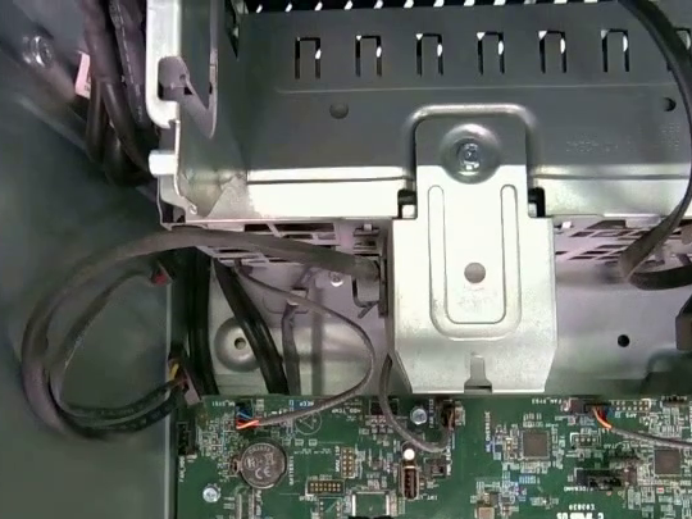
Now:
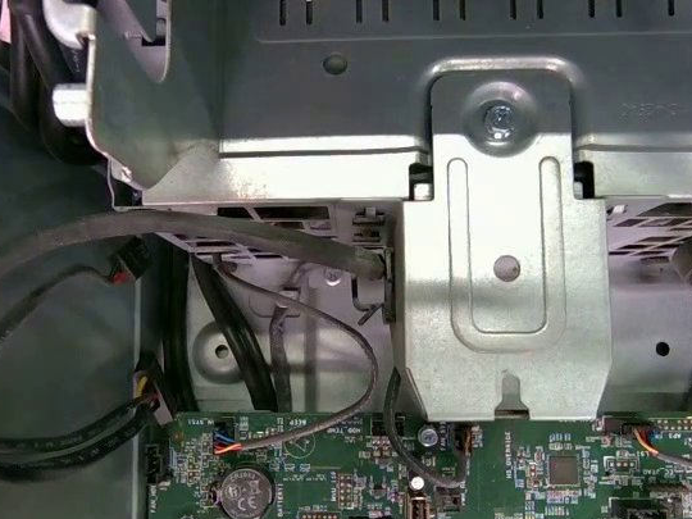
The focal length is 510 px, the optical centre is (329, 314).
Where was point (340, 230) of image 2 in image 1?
[343, 240]
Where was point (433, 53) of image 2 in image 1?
[417, 101]
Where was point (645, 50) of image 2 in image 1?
[584, 99]
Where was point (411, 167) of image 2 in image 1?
[400, 192]
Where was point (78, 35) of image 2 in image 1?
[170, 121]
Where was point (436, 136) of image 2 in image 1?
[419, 167]
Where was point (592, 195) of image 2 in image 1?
[543, 214]
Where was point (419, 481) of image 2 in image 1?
[411, 452]
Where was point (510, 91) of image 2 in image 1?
[478, 131]
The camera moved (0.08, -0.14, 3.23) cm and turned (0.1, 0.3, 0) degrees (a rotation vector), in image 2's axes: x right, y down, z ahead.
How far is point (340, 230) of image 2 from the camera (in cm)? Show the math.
Match in image 1: (343, 240)
Lens distortion: small
Corrected for the turn = (343, 240) rotated by (-0.1, -0.3, 0) degrees = (340, 241)
Parallax in y = 241 − 230 = 11 px
Pixels from centre = 241 − 314 = -73 px
Depth = (focal length × move down − pixels from centre × move ahead) ÷ parallax = (510 × (-0.14) − (-73) × 3.23) ÷ 11 = (-71.4 − (-235.79)) ÷ 11 = 164.39 ÷ 11 = 14.9 cm
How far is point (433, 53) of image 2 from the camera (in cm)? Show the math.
Match in image 1: (417, 101)
Lens distortion: small
Corrected for the turn = (417, 101) rotated by (-0.1, -0.3, 0) degrees = (414, 102)
Parallax in y = 102 − 53 = 49 px
Pixels from centre = 102 − 314 = -212 px
Depth = (focal length × move down − pixels from centre × move ahead) ÷ parallax = (510 × (-0.14) − (-212) × 3.23) ÷ 49 = (-71.4 − (-684.76)) ÷ 49 = 613.36 ÷ 49 = 12.5 cm
